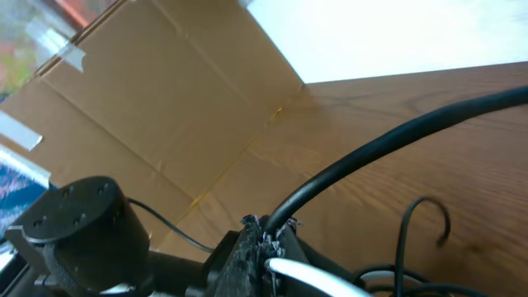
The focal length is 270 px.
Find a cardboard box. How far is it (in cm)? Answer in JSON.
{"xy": [149, 119], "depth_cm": 84.3}
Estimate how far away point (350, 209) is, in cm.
47.7
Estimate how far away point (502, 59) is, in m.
0.46
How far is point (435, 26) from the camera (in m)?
0.50
